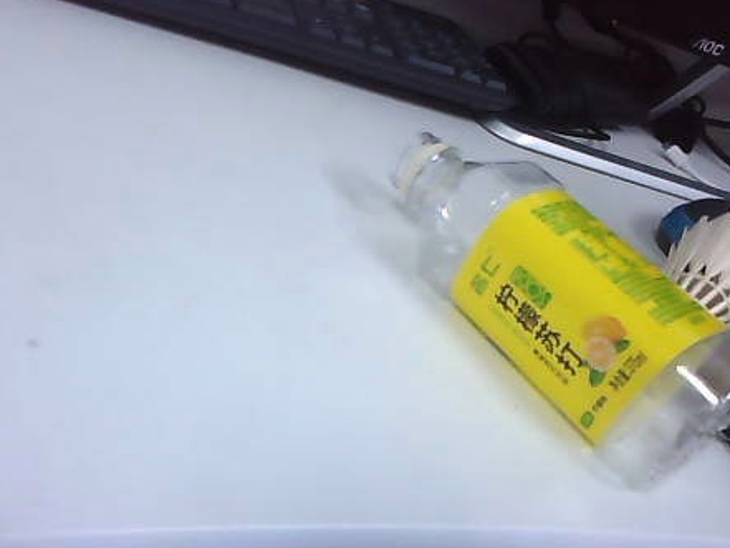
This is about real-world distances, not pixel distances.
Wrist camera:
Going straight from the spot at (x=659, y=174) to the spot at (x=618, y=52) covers 13.1 cm.
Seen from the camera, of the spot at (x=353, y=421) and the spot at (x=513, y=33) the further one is the spot at (x=513, y=33).
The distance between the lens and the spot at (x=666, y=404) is 25.1 cm.
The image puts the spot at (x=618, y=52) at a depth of 61.4 cm.
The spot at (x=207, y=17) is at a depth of 41.8 cm.
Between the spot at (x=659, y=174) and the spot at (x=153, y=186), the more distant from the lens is the spot at (x=659, y=174).
